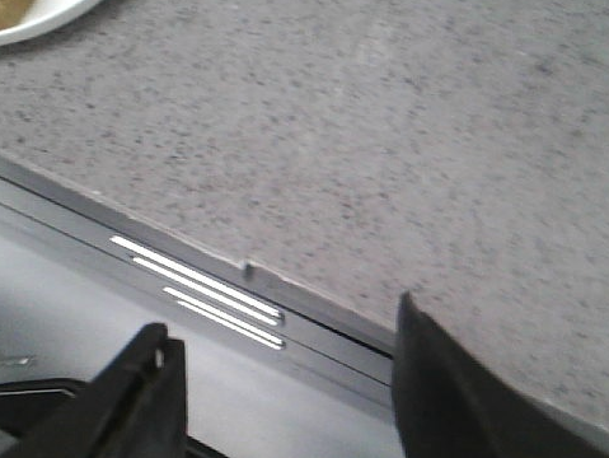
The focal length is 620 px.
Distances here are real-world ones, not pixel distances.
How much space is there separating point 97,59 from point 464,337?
0.692 ft

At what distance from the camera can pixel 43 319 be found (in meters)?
1.137

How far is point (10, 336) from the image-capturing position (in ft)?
3.693

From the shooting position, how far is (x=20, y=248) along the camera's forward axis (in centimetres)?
117.4

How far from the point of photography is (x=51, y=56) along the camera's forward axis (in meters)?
0.296

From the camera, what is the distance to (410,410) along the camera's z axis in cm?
10.3

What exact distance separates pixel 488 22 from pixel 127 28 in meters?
0.177

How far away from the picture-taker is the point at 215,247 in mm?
272

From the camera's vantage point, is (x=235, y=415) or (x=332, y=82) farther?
(x=235, y=415)

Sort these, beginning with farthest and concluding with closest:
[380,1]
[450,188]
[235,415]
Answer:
[235,415] → [380,1] → [450,188]

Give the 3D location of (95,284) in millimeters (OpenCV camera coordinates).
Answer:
(-388, 103, 1159)

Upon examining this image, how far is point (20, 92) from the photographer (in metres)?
0.290

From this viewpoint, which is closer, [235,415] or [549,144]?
[549,144]

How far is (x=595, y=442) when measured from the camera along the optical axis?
0.272 metres

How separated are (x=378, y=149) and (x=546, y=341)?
106 millimetres

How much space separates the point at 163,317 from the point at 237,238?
915mm

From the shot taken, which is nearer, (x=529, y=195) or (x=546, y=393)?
(x=546, y=393)

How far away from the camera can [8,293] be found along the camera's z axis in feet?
3.772

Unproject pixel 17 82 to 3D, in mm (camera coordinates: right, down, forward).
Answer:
(-137, -70, 292)

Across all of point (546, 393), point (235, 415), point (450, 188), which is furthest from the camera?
point (235, 415)

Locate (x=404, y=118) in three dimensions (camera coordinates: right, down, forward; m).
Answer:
(0.047, -0.051, 0.292)

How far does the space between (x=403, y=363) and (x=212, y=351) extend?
1.066m

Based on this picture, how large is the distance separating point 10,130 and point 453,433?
268 mm
